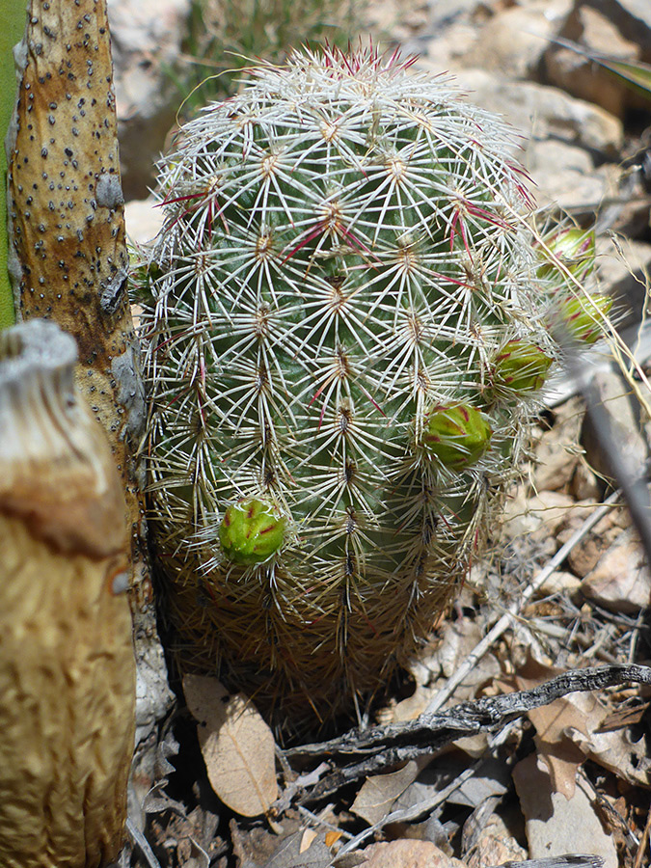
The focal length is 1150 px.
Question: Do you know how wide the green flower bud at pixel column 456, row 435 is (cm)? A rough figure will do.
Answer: 1 centimetre.

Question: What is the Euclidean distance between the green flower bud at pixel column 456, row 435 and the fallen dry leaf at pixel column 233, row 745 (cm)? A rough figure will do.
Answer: 8 centimetres.

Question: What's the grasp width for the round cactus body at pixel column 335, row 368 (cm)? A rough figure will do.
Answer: 7 centimetres.

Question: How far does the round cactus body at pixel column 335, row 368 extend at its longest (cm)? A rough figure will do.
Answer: 11 centimetres.

